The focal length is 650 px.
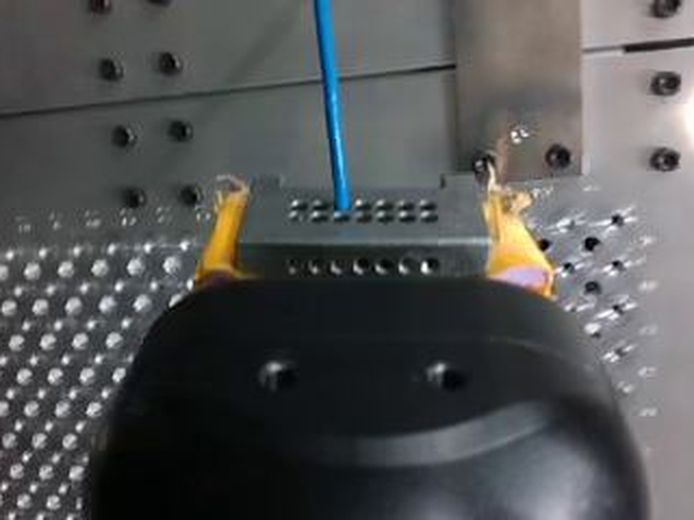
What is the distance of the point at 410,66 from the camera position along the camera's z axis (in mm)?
284

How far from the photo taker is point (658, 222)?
0.916 ft

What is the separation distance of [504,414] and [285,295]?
35 mm

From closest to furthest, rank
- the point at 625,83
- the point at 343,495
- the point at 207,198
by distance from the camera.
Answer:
the point at 343,495, the point at 625,83, the point at 207,198

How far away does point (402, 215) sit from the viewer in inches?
4.93

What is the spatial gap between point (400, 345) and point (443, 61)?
0.738 feet

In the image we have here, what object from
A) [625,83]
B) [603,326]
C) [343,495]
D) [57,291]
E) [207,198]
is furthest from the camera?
[57,291]

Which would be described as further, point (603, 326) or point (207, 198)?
point (207, 198)

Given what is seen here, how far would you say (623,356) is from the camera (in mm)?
295

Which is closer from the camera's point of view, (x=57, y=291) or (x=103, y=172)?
(x=103, y=172)

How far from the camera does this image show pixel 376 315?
0.285 feet

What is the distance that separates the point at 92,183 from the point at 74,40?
0.068 m

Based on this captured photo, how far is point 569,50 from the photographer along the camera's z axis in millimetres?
267

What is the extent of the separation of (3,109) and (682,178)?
1.050 feet

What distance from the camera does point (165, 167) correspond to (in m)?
0.318

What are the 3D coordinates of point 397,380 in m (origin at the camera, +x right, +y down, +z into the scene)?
(0.006, 0.014, 0.075)

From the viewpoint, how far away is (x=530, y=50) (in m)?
0.270

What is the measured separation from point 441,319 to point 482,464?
22 mm

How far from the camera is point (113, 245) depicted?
334mm

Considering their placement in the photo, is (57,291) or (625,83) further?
(57,291)

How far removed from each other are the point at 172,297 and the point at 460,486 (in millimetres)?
287

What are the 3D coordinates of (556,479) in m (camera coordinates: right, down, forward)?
(0.022, 0.023, 0.069)

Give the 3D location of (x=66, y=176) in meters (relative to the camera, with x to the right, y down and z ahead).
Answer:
(-0.143, -0.042, 0.330)
